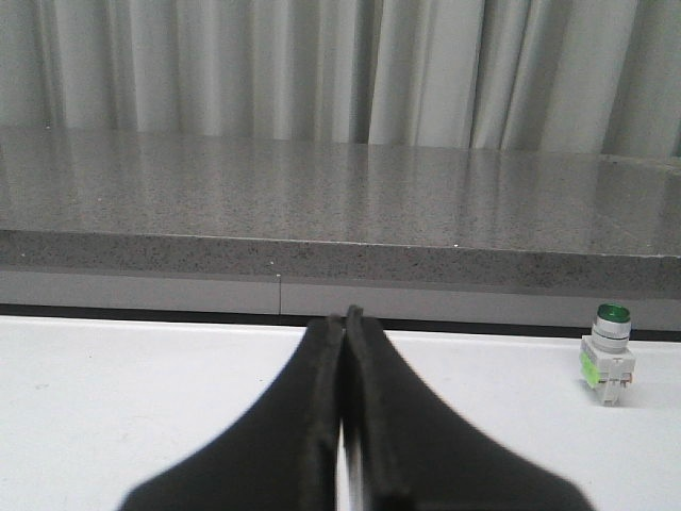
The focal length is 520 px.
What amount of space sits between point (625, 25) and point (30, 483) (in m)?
1.174

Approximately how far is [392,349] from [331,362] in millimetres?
13

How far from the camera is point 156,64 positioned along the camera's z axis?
41.94 inches

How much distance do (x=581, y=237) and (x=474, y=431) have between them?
0.528 meters

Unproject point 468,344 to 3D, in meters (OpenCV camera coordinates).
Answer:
(0.128, 0.113, 0.528)

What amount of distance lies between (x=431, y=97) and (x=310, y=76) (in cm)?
25.3

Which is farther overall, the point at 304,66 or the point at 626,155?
the point at 626,155

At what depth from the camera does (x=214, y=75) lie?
1.052 m

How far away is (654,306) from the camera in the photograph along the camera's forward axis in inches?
21.11

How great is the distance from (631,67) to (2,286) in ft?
3.864

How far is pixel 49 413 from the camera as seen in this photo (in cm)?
40.3

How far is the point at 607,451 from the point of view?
388 millimetres

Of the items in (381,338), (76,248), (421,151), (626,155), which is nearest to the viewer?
(381,338)

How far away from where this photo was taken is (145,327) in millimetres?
534

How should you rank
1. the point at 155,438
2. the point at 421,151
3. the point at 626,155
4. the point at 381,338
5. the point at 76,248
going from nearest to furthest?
1. the point at 381,338
2. the point at 155,438
3. the point at 76,248
4. the point at 421,151
5. the point at 626,155

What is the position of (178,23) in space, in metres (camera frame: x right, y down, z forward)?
(-0.327, -0.417, 1.054)

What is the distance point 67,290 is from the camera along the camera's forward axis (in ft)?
1.776

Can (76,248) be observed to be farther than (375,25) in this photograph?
No

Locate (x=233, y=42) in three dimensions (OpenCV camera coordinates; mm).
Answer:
(-216, -381, 1053)

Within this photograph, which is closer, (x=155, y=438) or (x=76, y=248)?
(x=155, y=438)

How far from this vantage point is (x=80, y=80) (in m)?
1.067

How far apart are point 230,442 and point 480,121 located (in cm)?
109.1

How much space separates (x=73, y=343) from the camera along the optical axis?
50.0 cm
